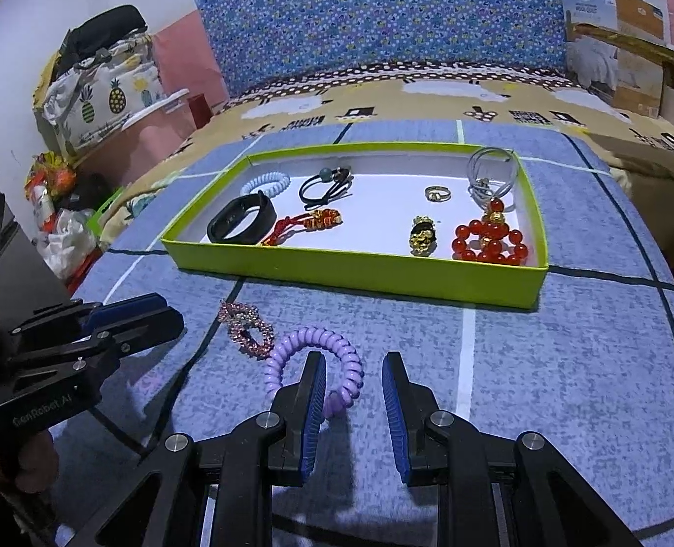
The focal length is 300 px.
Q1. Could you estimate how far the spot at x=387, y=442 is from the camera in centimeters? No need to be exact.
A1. 12 centimeters

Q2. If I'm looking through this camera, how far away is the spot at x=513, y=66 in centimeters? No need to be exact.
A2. 95 centimeters

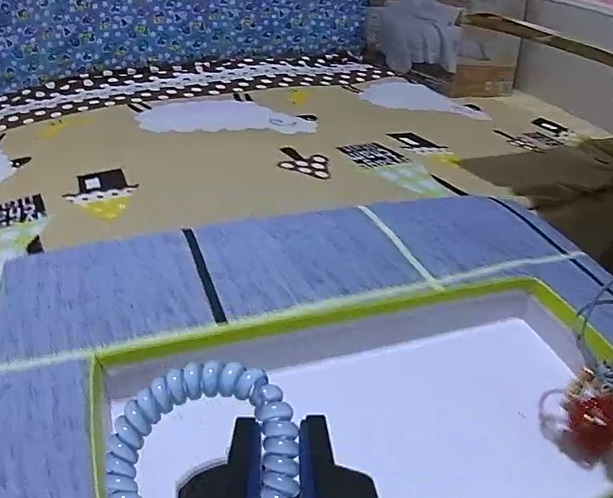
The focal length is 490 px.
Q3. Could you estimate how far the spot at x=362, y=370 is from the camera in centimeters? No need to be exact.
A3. 27 centimeters

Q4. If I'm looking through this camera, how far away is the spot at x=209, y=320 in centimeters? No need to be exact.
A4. 30 centimeters

